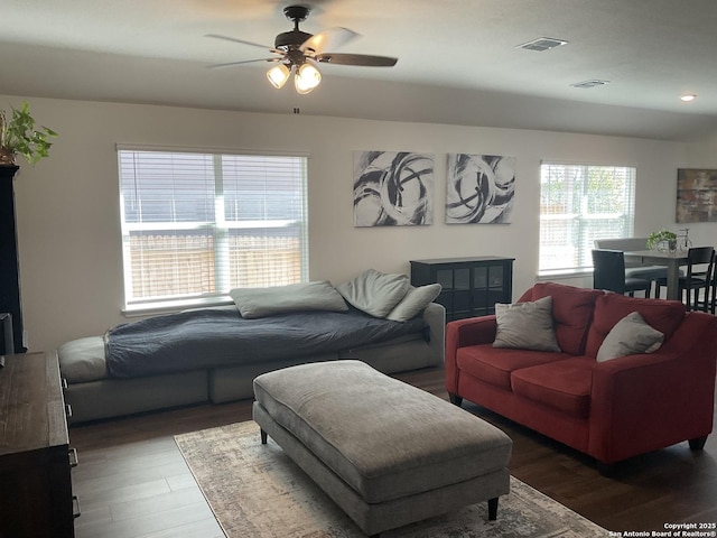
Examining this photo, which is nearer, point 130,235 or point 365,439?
point 365,439

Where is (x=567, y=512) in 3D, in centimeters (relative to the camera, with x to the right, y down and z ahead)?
(97, 114, 270)

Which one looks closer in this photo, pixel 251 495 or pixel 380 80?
pixel 251 495

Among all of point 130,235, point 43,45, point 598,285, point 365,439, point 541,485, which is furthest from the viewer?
point 598,285

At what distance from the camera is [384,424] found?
2.55 m

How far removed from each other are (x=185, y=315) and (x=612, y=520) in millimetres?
3406

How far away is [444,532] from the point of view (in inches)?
99.9

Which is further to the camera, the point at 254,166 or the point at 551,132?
the point at 551,132

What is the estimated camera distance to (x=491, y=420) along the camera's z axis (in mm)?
3838

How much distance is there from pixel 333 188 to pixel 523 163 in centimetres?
261

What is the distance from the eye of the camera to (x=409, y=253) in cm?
634

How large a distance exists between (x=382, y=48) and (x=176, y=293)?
277 cm

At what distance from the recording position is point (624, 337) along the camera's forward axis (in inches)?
130

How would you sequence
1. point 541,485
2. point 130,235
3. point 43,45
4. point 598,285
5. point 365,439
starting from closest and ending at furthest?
point 365,439 < point 541,485 < point 43,45 < point 130,235 < point 598,285

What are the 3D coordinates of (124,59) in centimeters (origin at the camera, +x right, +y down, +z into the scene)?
(-173, -154, 428)

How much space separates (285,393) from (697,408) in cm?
231

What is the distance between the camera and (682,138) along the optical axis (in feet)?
27.2

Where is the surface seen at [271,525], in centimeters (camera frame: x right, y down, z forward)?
(-39, 116, 262)

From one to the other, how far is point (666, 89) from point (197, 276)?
196 inches

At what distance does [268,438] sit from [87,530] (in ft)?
3.80

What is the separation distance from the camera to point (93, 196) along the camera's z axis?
4.77 m

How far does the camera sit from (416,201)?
627 cm

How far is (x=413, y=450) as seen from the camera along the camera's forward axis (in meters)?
2.39
